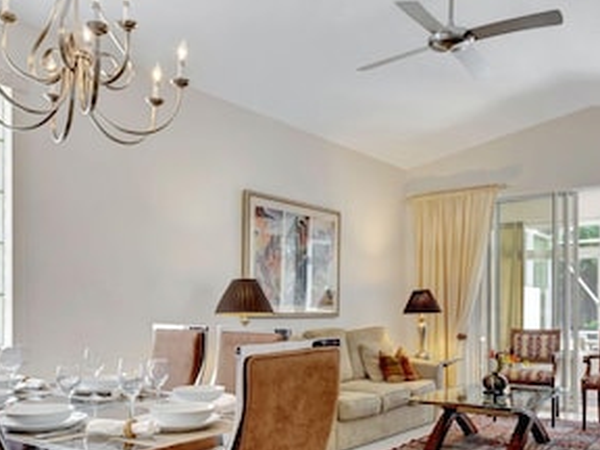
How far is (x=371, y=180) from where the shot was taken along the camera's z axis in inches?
284

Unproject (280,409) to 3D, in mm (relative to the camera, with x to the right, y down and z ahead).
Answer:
(-51, 478, 1623)

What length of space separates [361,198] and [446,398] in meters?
2.75

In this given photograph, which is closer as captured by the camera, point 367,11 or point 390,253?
point 367,11

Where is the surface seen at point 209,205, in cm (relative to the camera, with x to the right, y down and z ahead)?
(-70, -13, 510)

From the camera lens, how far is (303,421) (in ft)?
5.55

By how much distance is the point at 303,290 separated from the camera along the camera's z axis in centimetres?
602

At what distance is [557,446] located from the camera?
4762 mm

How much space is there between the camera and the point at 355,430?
4.91 metres

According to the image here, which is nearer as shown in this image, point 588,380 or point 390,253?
point 588,380

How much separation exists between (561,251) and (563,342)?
3.24ft

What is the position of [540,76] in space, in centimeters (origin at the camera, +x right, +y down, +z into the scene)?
(204, -123, 561)

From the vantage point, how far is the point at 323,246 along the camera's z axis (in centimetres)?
633

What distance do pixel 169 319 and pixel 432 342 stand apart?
3664 mm

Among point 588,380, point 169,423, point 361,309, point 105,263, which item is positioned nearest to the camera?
point 169,423

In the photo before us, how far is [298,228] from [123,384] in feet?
13.1

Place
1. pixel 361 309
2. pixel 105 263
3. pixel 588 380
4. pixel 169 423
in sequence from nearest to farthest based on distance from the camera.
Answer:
pixel 169 423
pixel 105 263
pixel 588 380
pixel 361 309

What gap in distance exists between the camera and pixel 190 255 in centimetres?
488

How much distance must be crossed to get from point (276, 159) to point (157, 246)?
63.5 inches

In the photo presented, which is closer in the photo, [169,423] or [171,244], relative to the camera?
[169,423]

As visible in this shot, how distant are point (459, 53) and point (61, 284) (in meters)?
2.75

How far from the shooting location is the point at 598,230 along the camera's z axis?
26.8 ft

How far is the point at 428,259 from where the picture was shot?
7447 mm
